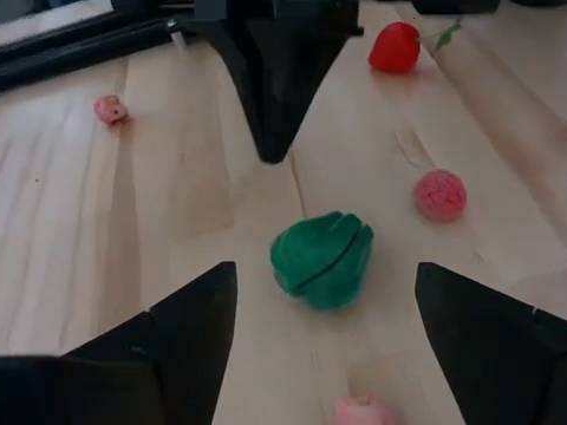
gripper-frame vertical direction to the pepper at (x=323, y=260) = down
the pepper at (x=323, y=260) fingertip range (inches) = 2.9
